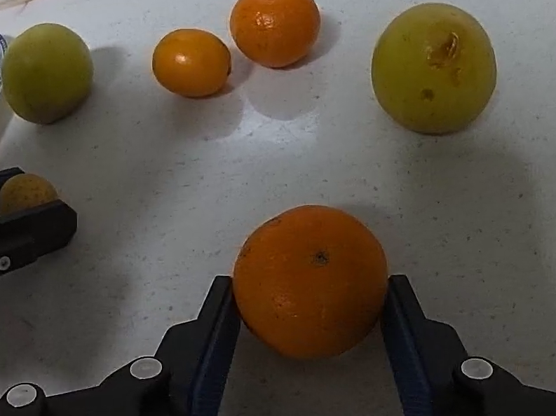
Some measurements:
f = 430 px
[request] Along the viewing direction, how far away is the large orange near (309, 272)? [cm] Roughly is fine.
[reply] About 10 centimetres.
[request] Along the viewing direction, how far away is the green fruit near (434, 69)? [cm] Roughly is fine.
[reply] About 13 centimetres.
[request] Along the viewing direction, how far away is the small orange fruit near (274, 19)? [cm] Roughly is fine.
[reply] About 17 centimetres.
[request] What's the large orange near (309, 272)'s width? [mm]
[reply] About 39 millimetres.
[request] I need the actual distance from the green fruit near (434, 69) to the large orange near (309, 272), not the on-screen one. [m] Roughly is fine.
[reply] About 0.08 metres.
